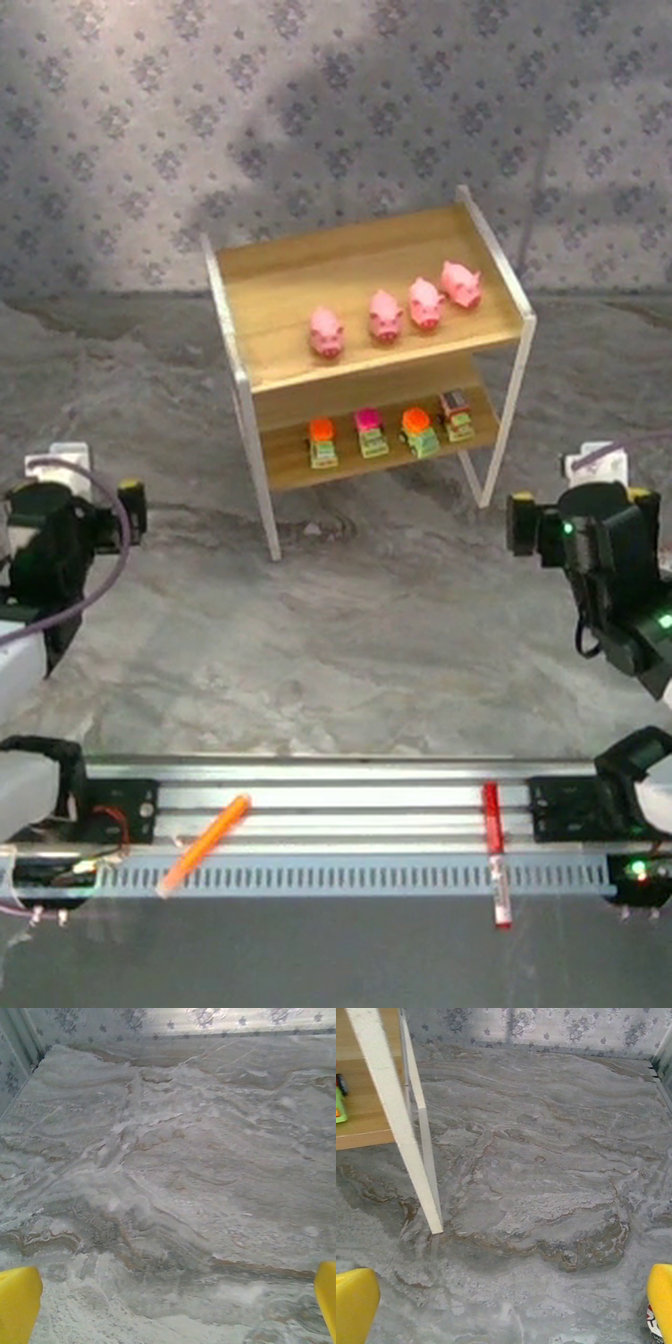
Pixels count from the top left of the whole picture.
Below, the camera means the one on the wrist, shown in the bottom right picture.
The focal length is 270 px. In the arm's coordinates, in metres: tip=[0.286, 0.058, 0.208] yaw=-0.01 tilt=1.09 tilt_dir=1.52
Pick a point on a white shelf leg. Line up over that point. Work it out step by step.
White shelf leg: at (391, 1113)
Where the gripper would land: (497, 1342)
Offset right in the image ≈ -0.065 m
Offset up in the image ≈ 0.092 m
Image right, in the arm's axes = (cos(yaw), sin(yaw)) = (cos(-0.01), sin(-0.01)) = (1.000, -0.010)
Image up, in the arm's axes = (-sin(yaw), cos(yaw)) = (0.010, 1.000)
Move = offset right · image right + offset up · image up = -0.065 · (1.000, -0.010) + 0.092 · (0.010, 1.000) = (-0.064, 0.093) m
Target = tip + move = (0.286, 0.058) + (-0.064, 0.093) = (0.222, 0.151) m
Length of the move = √((-0.064)² + 0.093²) = 0.113 m
Lined up to begin with (within 0.02 m)? 0.113 ≥ 0.02, so no
